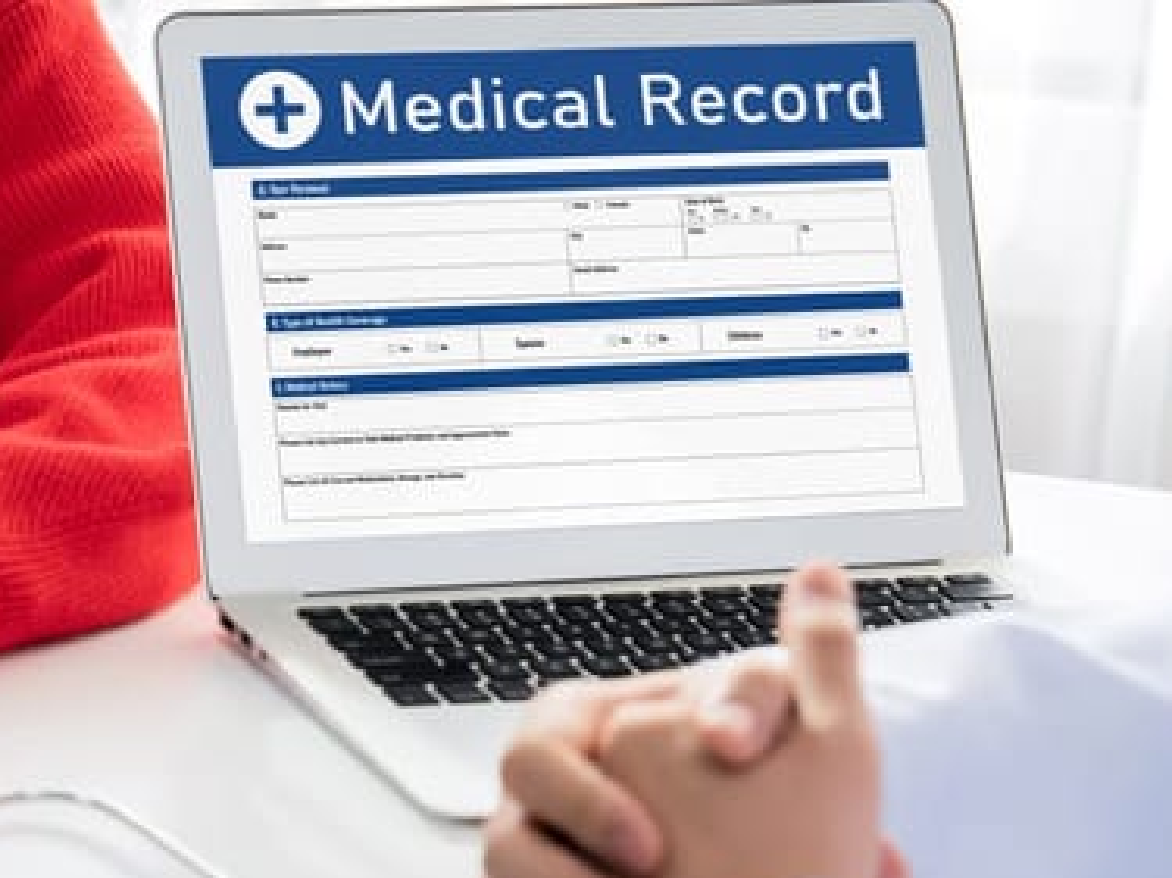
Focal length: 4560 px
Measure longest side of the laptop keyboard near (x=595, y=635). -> Roughly 26.0 cm at its longest.
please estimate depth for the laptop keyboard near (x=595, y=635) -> About 175.1 cm.
